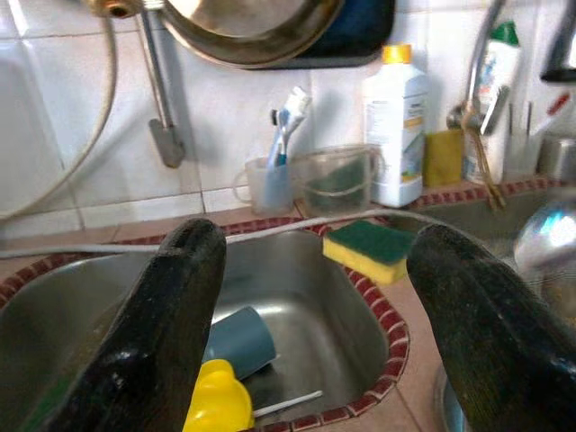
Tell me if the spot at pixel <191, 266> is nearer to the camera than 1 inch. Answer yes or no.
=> no
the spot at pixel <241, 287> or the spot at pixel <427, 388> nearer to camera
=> spot at pixel <427, 388>
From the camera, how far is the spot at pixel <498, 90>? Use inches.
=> 20.9
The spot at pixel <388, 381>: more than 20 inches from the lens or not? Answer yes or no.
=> no
